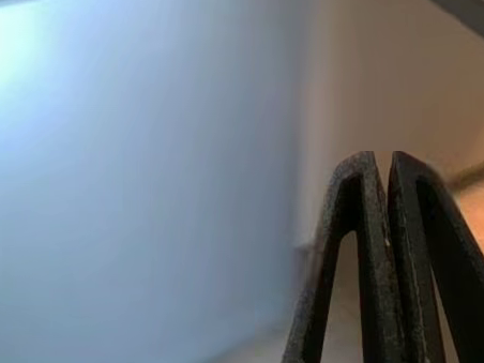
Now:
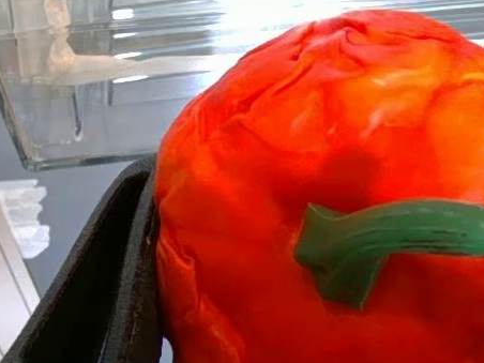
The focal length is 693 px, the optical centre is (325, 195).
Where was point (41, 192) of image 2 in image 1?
out of view
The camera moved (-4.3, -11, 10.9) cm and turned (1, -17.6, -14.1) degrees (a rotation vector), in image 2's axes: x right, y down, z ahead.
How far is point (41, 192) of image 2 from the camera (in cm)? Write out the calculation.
In image 1: out of view, so can't triangulate
Estimated depth ~ 55.3 cm
